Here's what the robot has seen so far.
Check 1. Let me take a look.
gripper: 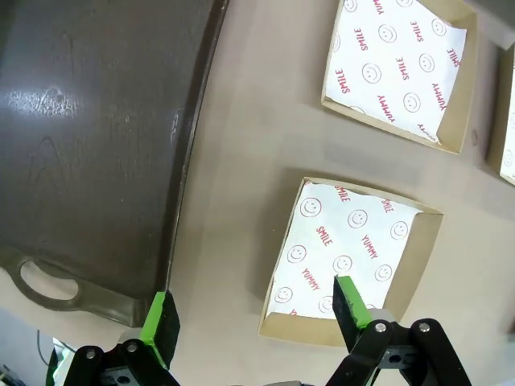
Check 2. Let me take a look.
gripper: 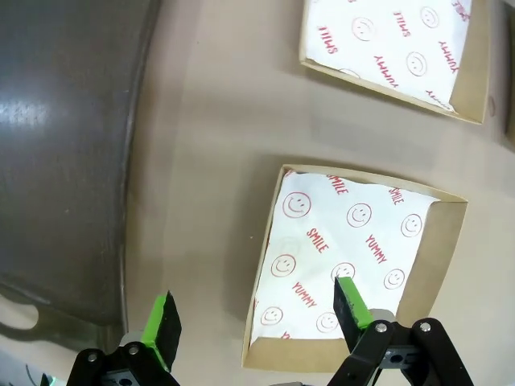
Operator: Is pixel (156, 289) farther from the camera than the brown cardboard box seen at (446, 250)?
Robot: Yep.
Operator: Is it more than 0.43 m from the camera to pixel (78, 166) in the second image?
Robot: Nope.
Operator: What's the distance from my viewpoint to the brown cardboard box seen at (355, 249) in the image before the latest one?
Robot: 0.251 m.
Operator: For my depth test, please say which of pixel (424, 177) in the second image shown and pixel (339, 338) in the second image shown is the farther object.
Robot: Pixel (339, 338) in the second image shown.
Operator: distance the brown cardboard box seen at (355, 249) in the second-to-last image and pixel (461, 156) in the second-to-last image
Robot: 0.141 m.
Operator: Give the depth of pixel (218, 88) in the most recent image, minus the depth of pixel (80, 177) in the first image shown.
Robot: -0.063 m.
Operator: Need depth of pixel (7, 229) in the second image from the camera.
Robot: 0.181 m.
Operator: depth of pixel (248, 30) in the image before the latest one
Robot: 0.211 m.
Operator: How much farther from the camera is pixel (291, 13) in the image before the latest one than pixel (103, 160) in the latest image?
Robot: 0.036 m.
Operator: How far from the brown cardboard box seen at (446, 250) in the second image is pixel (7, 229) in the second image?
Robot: 0.346 m.
